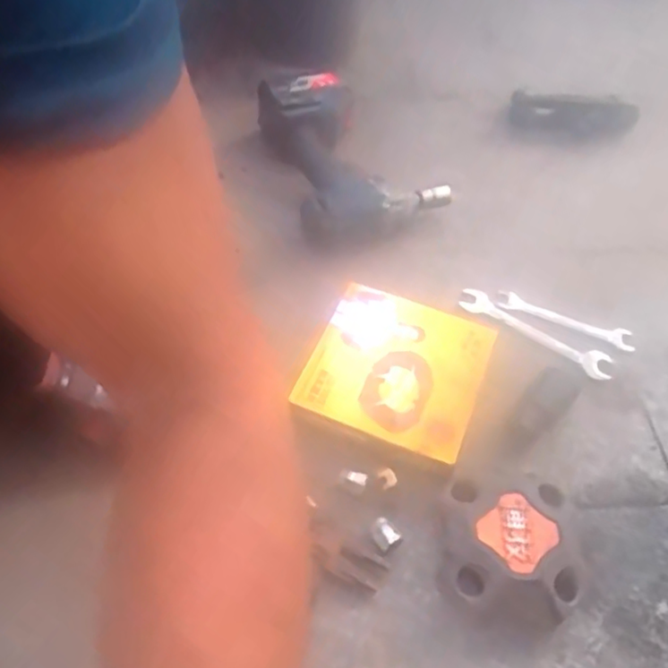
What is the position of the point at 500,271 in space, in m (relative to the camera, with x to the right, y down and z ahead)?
(0.177, -0.066, 0.670)

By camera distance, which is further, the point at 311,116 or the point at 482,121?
the point at 482,121

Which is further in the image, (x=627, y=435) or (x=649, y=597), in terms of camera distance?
(x=627, y=435)

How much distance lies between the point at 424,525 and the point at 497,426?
12.4 centimetres

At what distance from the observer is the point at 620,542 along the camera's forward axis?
0.511 meters

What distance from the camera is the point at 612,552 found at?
506 mm

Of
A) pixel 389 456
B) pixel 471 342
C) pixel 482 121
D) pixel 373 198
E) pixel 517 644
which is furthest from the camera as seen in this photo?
pixel 482 121

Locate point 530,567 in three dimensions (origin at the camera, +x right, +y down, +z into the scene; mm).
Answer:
(145, 172, 465)

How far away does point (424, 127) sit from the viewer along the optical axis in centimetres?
89.5

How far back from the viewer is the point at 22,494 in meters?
0.516

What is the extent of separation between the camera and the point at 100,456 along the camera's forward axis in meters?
0.526

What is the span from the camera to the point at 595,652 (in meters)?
0.462

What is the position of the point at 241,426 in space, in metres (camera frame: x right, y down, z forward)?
(-0.032, 0.032, 0.220)

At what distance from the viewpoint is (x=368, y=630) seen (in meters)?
0.460

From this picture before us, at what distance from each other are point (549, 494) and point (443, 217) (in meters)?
0.339

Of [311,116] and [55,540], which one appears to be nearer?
[55,540]

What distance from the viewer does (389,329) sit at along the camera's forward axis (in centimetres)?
58.9

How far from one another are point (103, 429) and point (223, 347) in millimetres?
341

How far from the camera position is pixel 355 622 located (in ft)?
1.519

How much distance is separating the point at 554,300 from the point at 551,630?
1.051ft

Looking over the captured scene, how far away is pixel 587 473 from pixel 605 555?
0.229ft

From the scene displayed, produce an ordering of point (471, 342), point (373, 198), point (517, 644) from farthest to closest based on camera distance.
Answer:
point (373, 198) → point (471, 342) → point (517, 644)

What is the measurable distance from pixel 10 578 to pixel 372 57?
802mm
